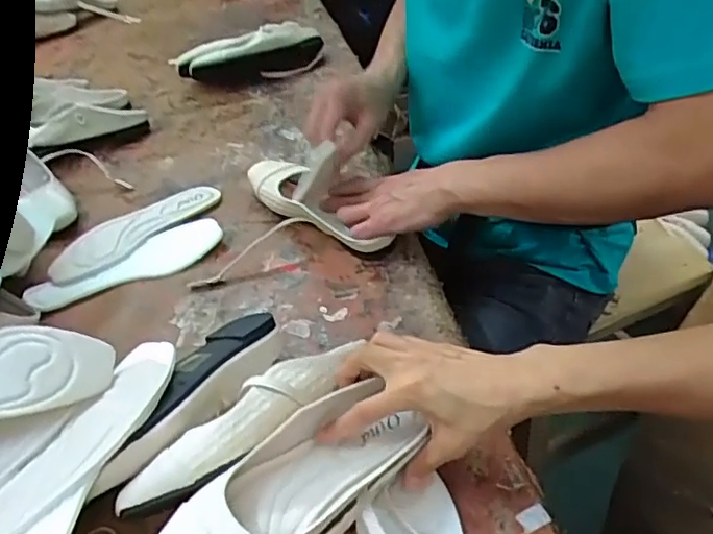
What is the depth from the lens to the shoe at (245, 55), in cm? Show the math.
Opposite edges: (172, 65), (321, 37)
Physical size parallel to the image plane ≈ 26.6 cm
Size in pixels = √((321 - 172)² + (65 - 37)²) = 152 px
Focal length ≈ 640 px
Depth = focal length · physical size / size in pixels = 640 · 26.6 / 152 = 112.0 cm
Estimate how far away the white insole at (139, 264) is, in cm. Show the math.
Opposite edges: (35, 309), (222, 230)
Physical size parallel to the image plane ≈ 24.0 cm
Size in pixels = √((222 - 35)² + (309 - 230)²) = 203 px
Depth = focal length · physical size / size in pixels = 640 · 24.0 / 203 = 75.7 cm
